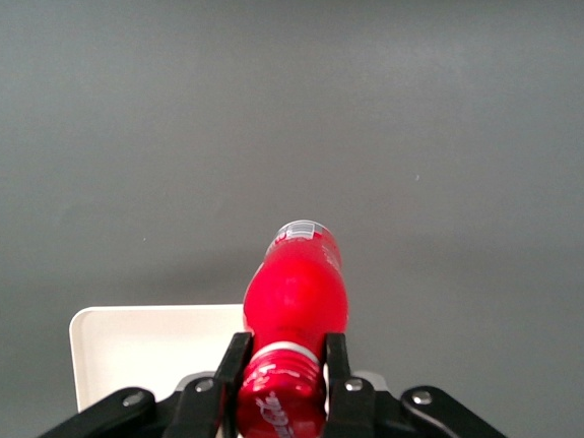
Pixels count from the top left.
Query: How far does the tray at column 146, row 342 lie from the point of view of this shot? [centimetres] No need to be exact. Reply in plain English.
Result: The range from the camera to the tray at column 146, row 342 is 56 centimetres.
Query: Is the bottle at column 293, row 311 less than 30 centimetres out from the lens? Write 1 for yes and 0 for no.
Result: 1
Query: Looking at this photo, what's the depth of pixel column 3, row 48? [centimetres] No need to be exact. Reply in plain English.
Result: The camera is separated from pixel column 3, row 48 by 50 centimetres.
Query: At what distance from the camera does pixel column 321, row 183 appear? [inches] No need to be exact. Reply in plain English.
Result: The range from the camera to pixel column 321, row 183 is 21 inches.
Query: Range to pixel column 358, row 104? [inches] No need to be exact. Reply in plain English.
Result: Pixel column 358, row 104 sits 20 inches from the camera.
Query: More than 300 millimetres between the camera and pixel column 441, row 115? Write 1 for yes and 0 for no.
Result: 1
